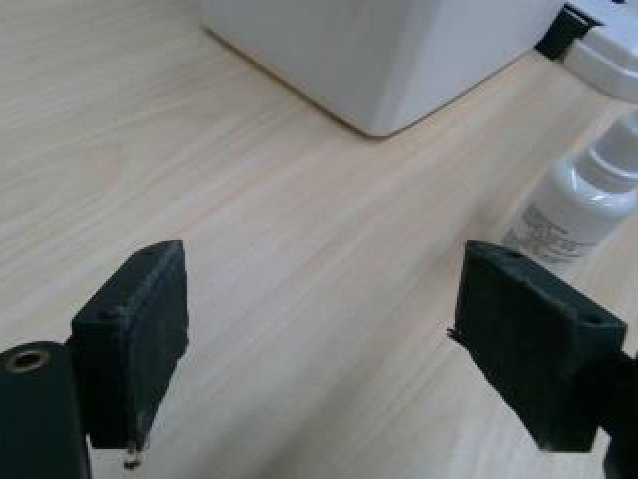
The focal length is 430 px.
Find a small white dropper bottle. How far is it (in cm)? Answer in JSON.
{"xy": [595, 190], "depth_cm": 14.5}
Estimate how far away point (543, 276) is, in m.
0.082
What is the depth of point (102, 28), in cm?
27.2
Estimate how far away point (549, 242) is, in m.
0.160
